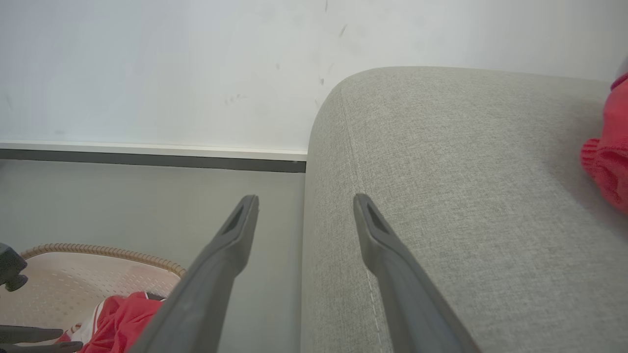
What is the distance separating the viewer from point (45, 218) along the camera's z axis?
51.3 cm

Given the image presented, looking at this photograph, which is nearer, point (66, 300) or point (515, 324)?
point (515, 324)

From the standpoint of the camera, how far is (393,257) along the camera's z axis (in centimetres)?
7.6

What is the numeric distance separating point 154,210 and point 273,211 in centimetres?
27.4

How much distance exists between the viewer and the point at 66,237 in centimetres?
48.8

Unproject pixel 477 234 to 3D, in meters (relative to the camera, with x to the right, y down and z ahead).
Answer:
(0.090, 0.021, 0.130)

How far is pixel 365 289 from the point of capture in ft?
0.450

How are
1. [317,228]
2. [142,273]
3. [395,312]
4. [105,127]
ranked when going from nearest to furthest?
[395,312] → [317,228] → [142,273] → [105,127]

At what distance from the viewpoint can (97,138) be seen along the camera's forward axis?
60.1 centimetres

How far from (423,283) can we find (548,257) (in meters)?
0.100

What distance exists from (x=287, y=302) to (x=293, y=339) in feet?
0.201

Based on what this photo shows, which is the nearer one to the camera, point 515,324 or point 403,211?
point 515,324

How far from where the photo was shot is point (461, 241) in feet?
0.424

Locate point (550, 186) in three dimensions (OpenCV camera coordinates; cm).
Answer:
(15.0, -0.6, 14.4)

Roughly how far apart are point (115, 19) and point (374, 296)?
62.0cm

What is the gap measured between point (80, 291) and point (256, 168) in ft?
1.380

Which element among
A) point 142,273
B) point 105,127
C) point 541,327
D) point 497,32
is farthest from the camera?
point 105,127

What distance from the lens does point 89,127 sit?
1.893ft

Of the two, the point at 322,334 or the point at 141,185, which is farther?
the point at 141,185

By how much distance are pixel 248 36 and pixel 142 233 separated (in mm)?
456

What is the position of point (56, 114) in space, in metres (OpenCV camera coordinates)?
(-0.632, -0.200, 0.554)

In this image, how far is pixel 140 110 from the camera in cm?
54.2

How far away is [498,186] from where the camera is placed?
0.149m
